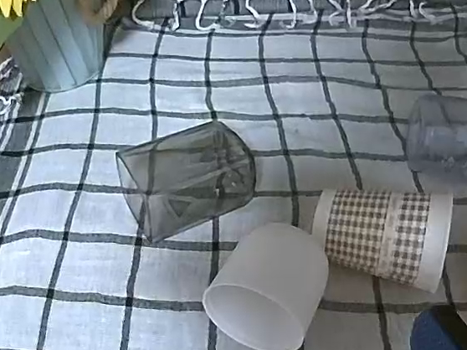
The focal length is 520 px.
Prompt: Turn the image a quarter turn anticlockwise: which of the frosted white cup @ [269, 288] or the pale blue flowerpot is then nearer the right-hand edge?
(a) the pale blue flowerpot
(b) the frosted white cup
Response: (b) the frosted white cup

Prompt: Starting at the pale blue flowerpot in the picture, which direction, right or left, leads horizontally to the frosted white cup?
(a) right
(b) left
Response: (a) right

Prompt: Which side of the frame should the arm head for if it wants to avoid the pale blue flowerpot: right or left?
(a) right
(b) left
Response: (a) right

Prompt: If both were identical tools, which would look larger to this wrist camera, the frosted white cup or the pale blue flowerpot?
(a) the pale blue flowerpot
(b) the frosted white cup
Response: (b) the frosted white cup

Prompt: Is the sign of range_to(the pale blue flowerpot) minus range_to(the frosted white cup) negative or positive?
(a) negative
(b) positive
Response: (b) positive

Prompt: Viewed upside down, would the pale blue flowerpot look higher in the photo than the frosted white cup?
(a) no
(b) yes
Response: (a) no

